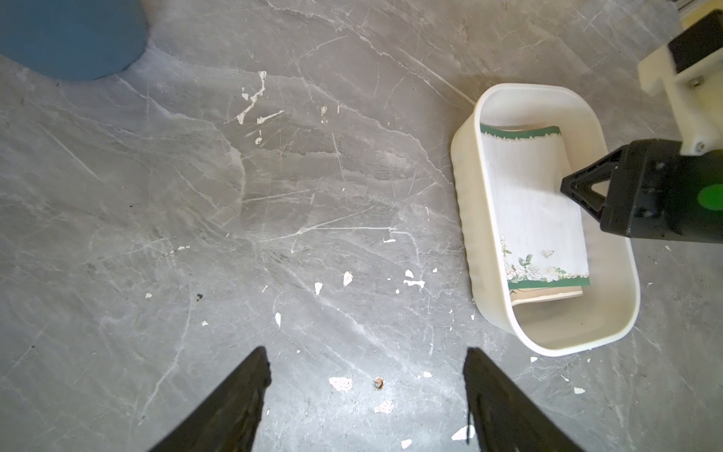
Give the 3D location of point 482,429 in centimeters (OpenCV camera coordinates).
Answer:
(3.8, 6.3, 8.0)

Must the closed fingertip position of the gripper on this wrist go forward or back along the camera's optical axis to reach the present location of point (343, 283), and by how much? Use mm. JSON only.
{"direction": "forward", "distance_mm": 150}

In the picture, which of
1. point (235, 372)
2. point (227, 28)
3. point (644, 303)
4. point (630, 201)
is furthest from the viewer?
point (644, 303)

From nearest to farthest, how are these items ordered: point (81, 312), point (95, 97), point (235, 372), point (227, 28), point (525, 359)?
point (235, 372) < point (81, 312) < point (95, 97) < point (227, 28) < point (525, 359)

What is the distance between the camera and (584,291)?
29.0 centimetres

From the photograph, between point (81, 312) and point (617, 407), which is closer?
point (81, 312)

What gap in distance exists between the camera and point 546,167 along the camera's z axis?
0.300 meters

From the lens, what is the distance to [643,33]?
1.426ft

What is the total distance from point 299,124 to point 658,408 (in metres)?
0.541

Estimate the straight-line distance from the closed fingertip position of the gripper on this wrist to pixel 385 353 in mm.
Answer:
168

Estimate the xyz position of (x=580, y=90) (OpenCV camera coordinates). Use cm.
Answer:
(32.2, -17.8, 37.3)

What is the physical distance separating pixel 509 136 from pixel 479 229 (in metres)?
0.130

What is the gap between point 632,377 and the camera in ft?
1.031

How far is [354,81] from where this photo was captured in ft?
0.932

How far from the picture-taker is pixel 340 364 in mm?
234

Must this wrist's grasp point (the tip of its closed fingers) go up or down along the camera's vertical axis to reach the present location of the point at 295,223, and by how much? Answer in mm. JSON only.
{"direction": "up", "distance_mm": 46}

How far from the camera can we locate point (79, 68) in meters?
0.201

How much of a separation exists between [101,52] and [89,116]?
0.053 meters

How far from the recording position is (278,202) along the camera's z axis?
243 mm

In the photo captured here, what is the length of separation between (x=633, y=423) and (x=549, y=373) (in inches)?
5.27

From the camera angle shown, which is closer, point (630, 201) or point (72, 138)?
point (630, 201)

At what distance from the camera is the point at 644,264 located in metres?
0.350

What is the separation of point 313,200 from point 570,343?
27.0 centimetres

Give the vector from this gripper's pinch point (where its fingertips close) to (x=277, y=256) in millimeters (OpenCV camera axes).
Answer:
(-80, -18, 139)

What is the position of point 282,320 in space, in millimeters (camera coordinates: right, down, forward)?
(-73, 86, 228)

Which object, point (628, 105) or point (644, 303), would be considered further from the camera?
point (628, 105)

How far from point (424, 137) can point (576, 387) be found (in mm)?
324
